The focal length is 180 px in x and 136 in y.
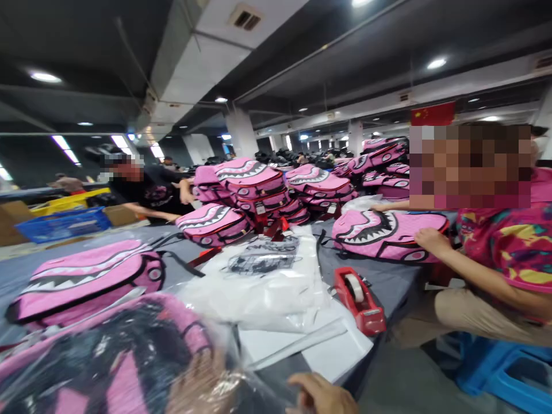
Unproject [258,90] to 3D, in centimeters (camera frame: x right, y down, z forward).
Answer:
(-42.9, -427.0, 519.2)

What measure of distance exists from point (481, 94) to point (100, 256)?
9.510 metres

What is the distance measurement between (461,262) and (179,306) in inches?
32.76

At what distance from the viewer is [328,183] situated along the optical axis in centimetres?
122.3

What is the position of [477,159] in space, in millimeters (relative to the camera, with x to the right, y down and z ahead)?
(435, -139, 320)

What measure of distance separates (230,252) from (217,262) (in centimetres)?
9.8

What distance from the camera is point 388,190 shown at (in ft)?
4.779

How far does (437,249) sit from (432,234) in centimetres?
6.5

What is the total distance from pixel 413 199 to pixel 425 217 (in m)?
0.192

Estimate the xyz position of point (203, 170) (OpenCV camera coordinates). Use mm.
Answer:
(-494, -344, 1394)

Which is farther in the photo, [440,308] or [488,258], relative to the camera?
[440,308]

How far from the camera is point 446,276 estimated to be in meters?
0.586

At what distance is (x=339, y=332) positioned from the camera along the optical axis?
43.0 centimetres

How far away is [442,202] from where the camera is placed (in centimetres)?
67.0

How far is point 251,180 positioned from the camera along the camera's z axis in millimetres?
1121

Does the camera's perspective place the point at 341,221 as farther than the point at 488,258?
Yes

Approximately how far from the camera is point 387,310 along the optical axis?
17.93 inches

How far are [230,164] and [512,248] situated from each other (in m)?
1.363

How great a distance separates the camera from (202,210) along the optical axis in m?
1.346

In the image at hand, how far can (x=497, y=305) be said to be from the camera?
1.343ft
